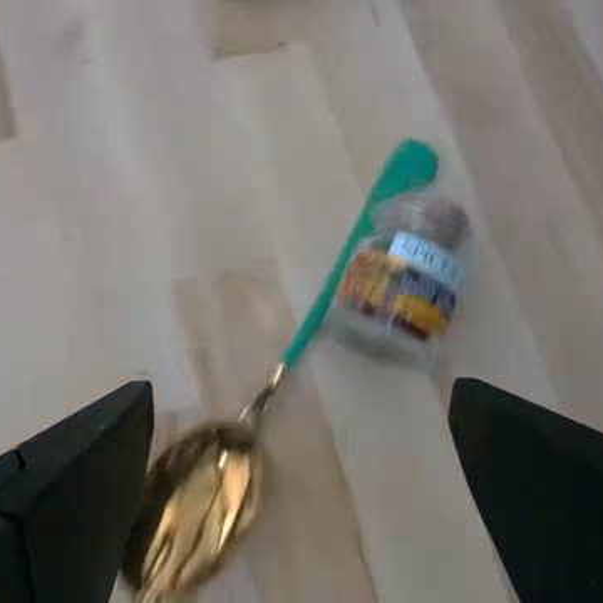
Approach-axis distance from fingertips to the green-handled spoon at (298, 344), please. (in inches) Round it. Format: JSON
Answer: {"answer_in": 4}
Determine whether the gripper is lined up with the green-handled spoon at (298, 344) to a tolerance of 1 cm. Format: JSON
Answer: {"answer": false}
